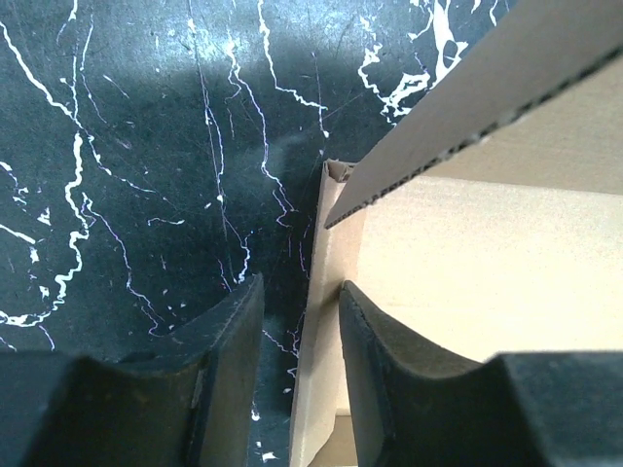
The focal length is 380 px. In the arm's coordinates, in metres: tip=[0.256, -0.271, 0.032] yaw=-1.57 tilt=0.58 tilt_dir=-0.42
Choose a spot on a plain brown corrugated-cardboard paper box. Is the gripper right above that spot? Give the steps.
Plain brown corrugated-cardboard paper box: pixel (492, 253)
Spot straight below the gripper: (299, 284)
Gap right in the picture ≈ 0.089 m
Gap up in the picture ≈ 0.003 m
Picture right, in the arm's axes = (cos(yaw), sin(yaw)) = (cos(-1.57), sin(-1.57)) = (0.001, -1.000)
Picture up, in the arm's axes = (-sin(yaw), cos(yaw)) = (1.000, 0.001)
Move = gap right · picture right + gap up · picture up = 0.089 · (0.001, -1.000) + 0.003 · (1.000, 0.001) = (0.003, -0.089) m
Goal = tip + move = (0.256, -0.271) + (0.003, -0.089) = (0.259, -0.360) m
Length of the move = √(0.003² + (-0.089)²) = 0.089 m
Lined up (within 0.02 m)? 0.089 ≥ 0.02, so no
